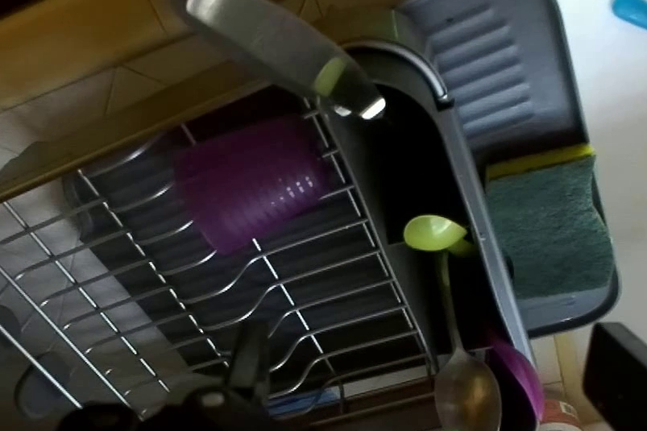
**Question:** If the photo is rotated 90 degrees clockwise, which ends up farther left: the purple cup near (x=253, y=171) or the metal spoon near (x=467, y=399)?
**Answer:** the metal spoon

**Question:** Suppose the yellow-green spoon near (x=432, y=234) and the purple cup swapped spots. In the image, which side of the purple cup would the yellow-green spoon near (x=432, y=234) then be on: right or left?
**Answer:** left

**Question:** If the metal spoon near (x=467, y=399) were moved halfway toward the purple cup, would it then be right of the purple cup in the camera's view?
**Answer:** yes

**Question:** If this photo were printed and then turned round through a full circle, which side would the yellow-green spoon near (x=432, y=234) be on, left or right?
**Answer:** right

